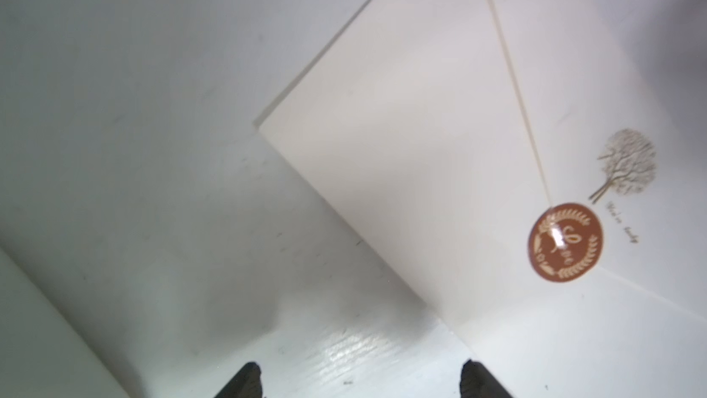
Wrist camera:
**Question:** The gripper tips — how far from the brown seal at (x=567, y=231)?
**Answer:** 0.087 m

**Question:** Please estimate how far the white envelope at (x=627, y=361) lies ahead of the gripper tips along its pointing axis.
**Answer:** 0.017 m

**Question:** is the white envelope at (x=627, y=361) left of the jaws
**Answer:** no

